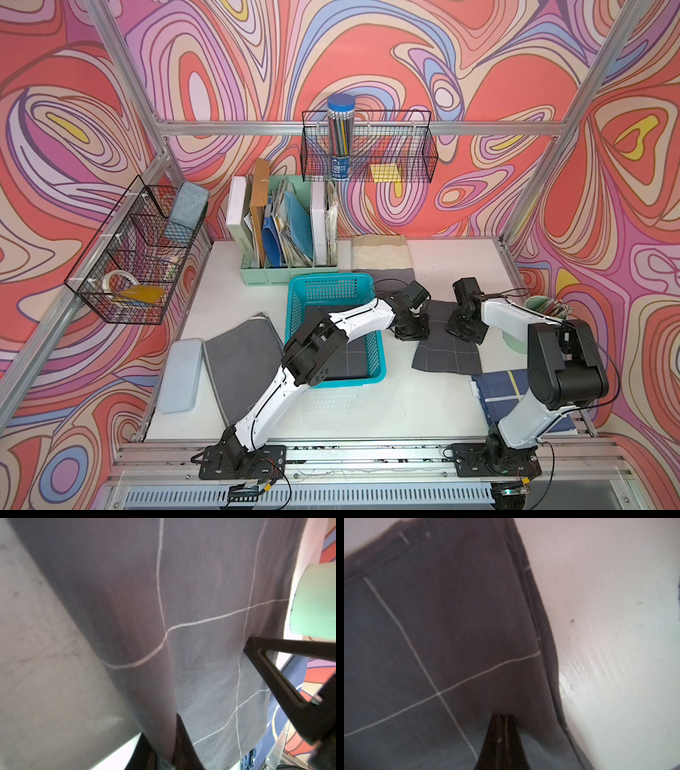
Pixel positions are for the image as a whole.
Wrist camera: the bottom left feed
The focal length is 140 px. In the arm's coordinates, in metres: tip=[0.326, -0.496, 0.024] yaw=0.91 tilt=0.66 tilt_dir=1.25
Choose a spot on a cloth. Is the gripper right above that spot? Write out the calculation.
Cloth: pixel (202, 583)
Spot straight below the gripper: (158, 715)
Offset right in the image ≈ 0.019 m
Offset up in the image ≈ 0.082 m
Image right, in the arm's axes = (cos(yaw), sin(yaw)) = (cos(0.91), sin(0.91)) = (0.614, 0.790)
Image up, in the arm's axes = (-sin(yaw), cos(yaw)) = (-0.790, 0.614)
Move = offset right × image right + offset up × image up = 0.019 × (0.614, 0.790) + 0.082 × (-0.790, 0.614) = (-0.053, 0.065) m
Target = tip + move = (0.326, -0.496) + (-0.053, 0.065) = (0.273, -0.431) m
Distance to move = √((-0.053)² + 0.065²) = 0.084 m
Lined up (within 0.02 m)? 0.084 ≥ 0.02, so no
